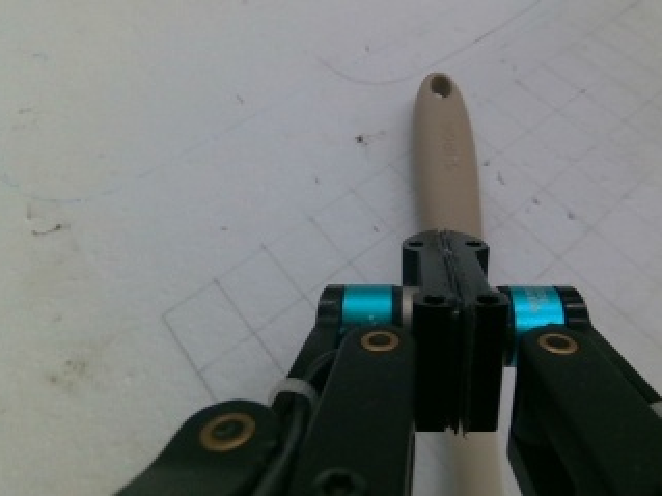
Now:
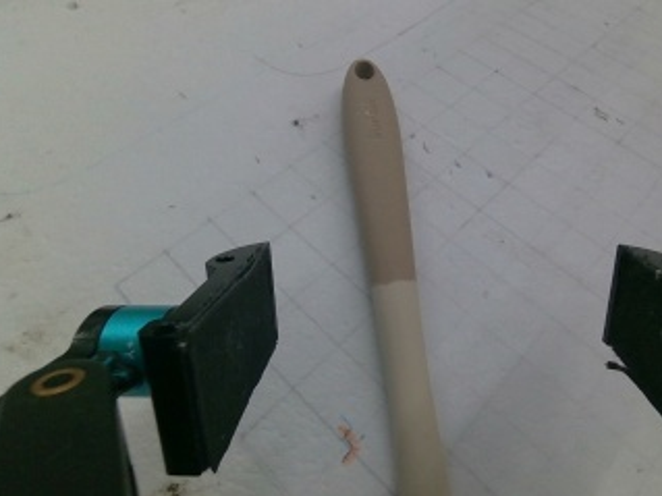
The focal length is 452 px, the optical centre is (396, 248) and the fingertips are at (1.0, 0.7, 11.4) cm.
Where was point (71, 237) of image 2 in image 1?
[119, 256]
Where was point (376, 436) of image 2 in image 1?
out of view
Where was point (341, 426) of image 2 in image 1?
out of view
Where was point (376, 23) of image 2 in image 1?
[451, 27]
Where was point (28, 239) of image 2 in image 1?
[75, 255]
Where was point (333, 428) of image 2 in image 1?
out of view
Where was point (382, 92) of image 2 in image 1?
[459, 111]
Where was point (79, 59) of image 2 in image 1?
[136, 51]
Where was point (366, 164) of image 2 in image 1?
[437, 197]
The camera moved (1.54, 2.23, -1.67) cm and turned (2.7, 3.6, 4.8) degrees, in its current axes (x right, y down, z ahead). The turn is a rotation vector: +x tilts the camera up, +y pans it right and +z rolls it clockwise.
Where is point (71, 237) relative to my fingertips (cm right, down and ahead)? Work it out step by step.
In image 1: (119, 256)
Lens distortion: small
Corrected for the turn = (119, 256) rotated by (-2.7, -3.6, -4.8) degrees = (80, 304)
Shift in y = 304 - 237 = 67 px
Pixels from centre = 304 - 248 = 56 px
Depth = (focal length * move down - pixels from centre * move ahead) / shift = (452 * 2.23 - 56 * (-1.67)) / 67 = (1007.96 - (-93.52)) / 67 = 1101.48 / 67 = 16.4 cm
Right of the camera = (x - centre x) * depth / focal length = (71 - 396) * 16.4 / 452 = -11.8 cm
Down from the camera = (y - centre y) * depth / focal length = (237 - 248) * 16.4 / 452 = -0.4 cm
From the fingertips = (right, down, depth) - fingertips = (-11.8, -0.4, 16.4) - (1.0, 0.7, 11.4) = (-12.8, -1.1, 5.0) cm
Is that point where the fingertips would close? no
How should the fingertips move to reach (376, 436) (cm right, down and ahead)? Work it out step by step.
In image 1: out of view, so can't triangulate
Depth by eye: about 13.6 cm
Right of the camera = (x - centre x) * depth / focal length = (376 - 396) * 13.6 / 452 = -0.6 cm
Down from the camera = (y - centre y) * depth / focal length = (436 - 248) * 13.6 / 452 = 5.7 cm
From the fingertips = (right, down, depth) - fingertips = (-0.6, 5.7, 13.6) - (1.0, 0.7, 11.4) = (-1.6, 5.0, 2.2) cm
Is that point where the fingertips would close? no
